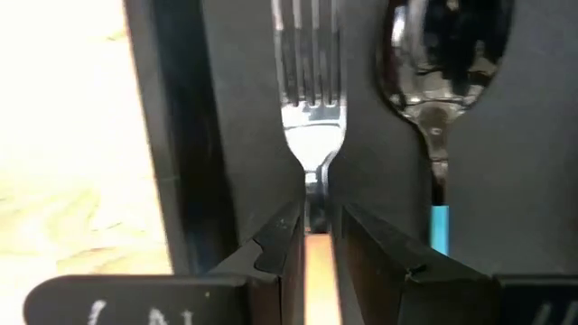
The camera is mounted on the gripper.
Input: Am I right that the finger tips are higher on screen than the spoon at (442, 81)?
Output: no
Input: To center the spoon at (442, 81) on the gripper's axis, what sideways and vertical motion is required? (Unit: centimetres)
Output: right 4.3 cm, up 4.8 cm
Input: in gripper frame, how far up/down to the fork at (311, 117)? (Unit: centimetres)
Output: up 3.4 cm
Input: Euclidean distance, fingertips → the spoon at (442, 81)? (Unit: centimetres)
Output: 6.6 cm
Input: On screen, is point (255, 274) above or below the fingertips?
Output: below
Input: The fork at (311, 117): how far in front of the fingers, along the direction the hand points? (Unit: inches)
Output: 0.6 in
